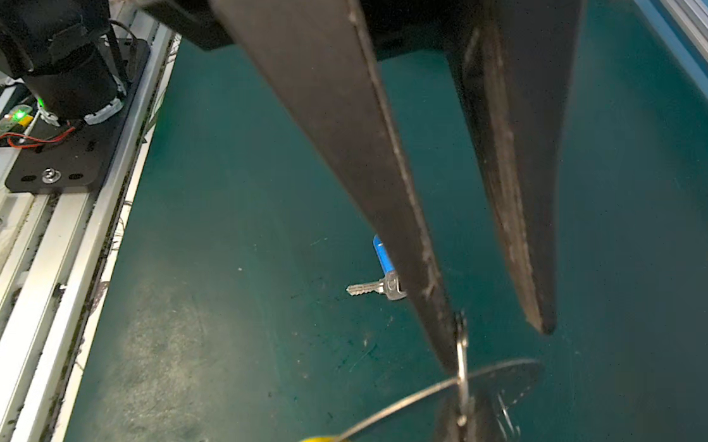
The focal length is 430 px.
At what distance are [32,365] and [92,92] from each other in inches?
8.94

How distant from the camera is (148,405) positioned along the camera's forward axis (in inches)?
14.02

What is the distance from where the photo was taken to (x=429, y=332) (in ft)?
0.304

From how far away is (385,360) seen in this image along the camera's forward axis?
35.8 centimetres

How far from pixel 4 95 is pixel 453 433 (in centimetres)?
56.5

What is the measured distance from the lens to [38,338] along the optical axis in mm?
389

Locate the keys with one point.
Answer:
[384, 285]

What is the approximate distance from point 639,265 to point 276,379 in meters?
0.347

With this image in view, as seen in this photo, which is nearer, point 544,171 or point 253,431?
point 544,171

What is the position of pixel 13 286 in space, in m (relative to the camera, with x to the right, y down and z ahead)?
(-0.253, 0.043, 0.411)

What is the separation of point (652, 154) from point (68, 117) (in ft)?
2.069

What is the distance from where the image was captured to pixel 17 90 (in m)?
0.501

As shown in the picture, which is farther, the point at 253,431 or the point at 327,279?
the point at 327,279

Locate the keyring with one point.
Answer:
(405, 405)

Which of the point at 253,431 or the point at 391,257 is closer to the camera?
the point at 391,257

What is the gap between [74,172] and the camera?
45.1cm

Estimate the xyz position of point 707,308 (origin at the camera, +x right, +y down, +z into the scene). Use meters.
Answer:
(0.342, 0.083, 0.356)

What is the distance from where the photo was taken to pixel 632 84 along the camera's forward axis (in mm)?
521

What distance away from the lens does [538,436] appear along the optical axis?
0.320 meters
